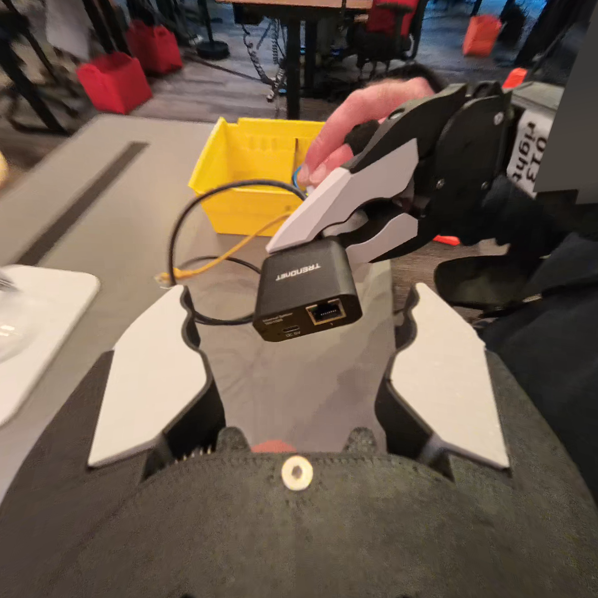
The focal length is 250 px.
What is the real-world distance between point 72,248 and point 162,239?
148 millimetres

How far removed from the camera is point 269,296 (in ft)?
0.415

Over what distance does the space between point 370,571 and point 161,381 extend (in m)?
0.063

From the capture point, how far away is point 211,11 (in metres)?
4.007

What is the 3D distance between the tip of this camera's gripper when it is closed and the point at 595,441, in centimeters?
24.2

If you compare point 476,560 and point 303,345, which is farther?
point 303,345

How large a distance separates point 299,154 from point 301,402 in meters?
0.467

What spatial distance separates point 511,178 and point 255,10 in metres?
1.778

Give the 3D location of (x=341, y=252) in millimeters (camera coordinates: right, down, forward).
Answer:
(23, -25, 135)

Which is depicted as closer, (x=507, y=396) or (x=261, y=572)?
(x=261, y=572)

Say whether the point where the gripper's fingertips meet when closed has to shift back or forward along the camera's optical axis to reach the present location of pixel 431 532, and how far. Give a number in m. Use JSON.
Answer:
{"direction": "back", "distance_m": 0.101}

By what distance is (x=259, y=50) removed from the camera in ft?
10.131

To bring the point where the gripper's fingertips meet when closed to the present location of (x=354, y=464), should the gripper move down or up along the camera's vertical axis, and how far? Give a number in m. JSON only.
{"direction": "down", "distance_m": 0.043}

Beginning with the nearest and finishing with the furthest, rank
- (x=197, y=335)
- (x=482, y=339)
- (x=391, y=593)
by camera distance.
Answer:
(x=391, y=593) → (x=197, y=335) → (x=482, y=339)

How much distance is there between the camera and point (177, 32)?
2880mm

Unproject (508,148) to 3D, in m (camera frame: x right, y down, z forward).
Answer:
(0.131, -0.094, 0.157)

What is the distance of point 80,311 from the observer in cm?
36.2

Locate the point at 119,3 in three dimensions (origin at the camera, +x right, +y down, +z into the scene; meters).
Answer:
(-2.110, -3.475, 2.948)

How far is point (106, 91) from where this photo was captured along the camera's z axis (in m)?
1.987

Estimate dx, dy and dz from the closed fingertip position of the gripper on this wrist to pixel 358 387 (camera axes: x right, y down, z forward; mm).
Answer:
(75, 123, 176)

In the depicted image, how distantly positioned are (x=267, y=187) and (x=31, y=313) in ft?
1.430

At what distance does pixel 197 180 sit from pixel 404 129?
0.334 metres

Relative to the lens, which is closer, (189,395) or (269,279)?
(189,395)

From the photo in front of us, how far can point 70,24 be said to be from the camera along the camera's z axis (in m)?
2.292

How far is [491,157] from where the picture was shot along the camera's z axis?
6.19 inches

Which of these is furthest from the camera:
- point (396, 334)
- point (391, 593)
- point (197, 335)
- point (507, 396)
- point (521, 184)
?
point (396, 334)

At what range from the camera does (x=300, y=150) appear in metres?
0.505
